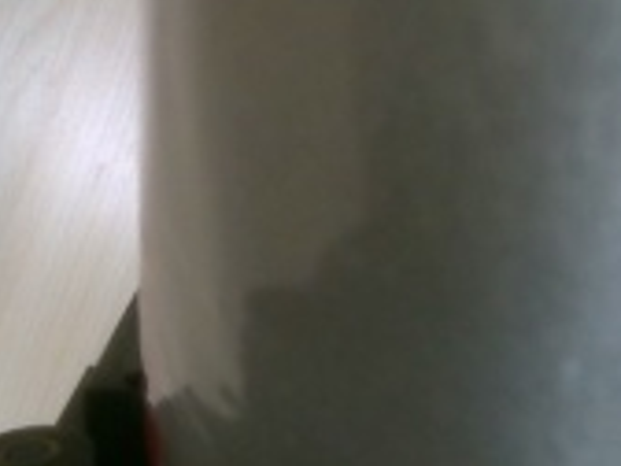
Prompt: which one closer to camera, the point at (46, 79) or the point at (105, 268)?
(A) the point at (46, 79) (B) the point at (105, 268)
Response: A

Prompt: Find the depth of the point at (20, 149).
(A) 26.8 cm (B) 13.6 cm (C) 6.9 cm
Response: A

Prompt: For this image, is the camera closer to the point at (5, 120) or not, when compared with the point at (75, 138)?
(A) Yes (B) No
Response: A

